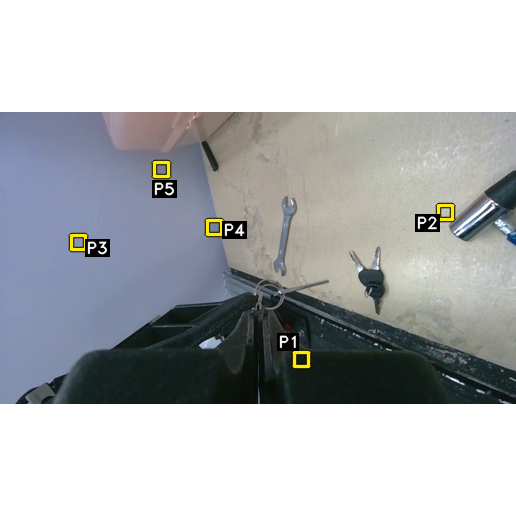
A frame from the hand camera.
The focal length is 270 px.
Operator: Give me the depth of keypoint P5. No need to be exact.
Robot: 684 millimetres from the camera.
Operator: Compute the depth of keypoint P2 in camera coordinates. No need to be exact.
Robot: Roughly 258 millimetres from the viewpoint.
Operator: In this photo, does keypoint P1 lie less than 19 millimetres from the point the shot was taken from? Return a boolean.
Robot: False
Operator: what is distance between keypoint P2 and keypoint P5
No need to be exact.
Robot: About 646 millimetres, straight-line.
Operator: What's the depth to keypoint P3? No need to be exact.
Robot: 616 millimetres.
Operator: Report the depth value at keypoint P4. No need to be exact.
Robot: Maybe 777 millimetres.
